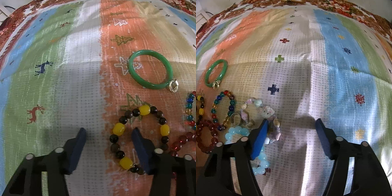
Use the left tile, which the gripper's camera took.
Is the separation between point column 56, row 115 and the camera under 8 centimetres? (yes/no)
No.
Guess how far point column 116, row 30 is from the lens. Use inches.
7.5 inches.
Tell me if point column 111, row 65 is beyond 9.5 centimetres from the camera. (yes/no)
Yes.
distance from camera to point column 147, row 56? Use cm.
15.7 centimetres.
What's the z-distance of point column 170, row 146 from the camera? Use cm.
10.0 centimetres.
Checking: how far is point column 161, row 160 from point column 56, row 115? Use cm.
12.4 centimetres.
